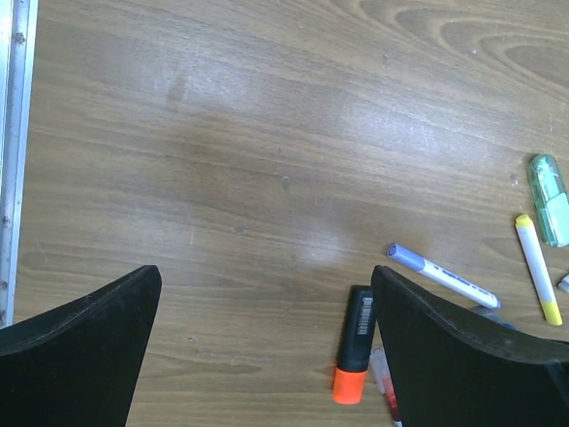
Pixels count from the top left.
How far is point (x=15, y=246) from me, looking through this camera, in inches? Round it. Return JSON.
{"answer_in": 10}
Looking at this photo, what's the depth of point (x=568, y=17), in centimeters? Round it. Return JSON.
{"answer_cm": 29}
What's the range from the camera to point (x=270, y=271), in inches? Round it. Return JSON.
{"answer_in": 12}
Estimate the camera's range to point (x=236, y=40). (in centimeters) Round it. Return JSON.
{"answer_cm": 25}
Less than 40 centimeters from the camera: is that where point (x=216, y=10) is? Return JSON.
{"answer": true}
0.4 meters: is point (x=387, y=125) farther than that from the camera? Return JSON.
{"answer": false}
